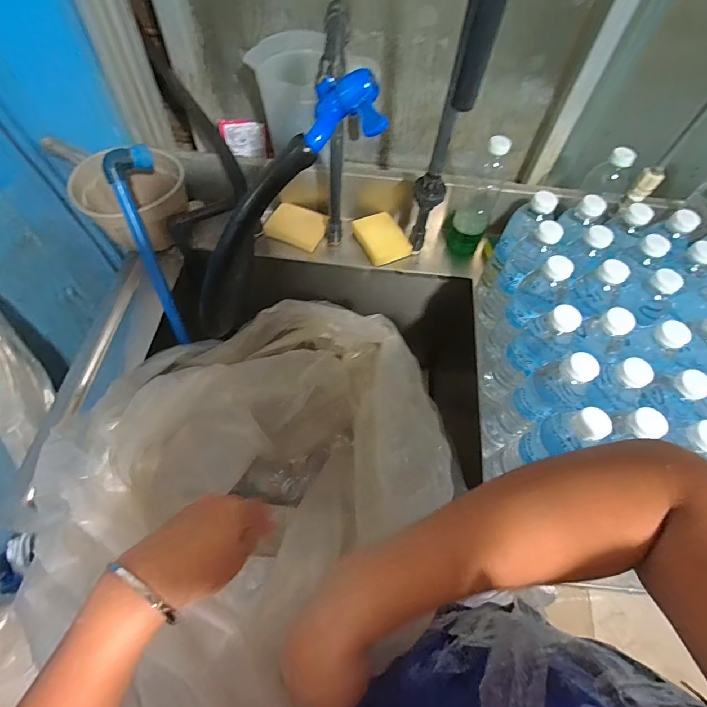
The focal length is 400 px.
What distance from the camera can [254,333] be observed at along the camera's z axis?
2.158 feet

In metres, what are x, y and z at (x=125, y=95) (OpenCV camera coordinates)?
(-0.387, -0.439, 0.695)

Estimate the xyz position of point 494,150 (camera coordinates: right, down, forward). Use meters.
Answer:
(0.212, -0.303, 0.602)

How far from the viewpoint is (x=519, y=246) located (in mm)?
580

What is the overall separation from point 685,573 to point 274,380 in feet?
1.489

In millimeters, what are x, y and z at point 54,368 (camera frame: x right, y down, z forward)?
(-585, 29, 795)

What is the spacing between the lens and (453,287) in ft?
3.046

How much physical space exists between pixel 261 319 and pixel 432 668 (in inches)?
19.77

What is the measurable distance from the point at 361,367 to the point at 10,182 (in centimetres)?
64.8

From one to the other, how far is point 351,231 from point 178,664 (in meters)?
0.669

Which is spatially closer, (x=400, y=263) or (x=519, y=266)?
(x=519, y=266)

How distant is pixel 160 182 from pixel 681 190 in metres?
0.944

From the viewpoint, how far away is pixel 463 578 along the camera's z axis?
0.785 ft

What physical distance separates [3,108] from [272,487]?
0.717 metres

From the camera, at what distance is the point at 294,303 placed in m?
0.657

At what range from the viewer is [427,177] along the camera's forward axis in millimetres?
612

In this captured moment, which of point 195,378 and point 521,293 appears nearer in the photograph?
point 195,378

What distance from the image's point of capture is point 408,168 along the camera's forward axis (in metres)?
0.812

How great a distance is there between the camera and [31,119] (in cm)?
67.6

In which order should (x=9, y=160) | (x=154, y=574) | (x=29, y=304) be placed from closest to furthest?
(x=154, y=574), (x=9, y=160), (x=29, y=304)

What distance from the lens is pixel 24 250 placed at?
2.340 feet

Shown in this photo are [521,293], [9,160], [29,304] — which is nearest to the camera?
[521,293]
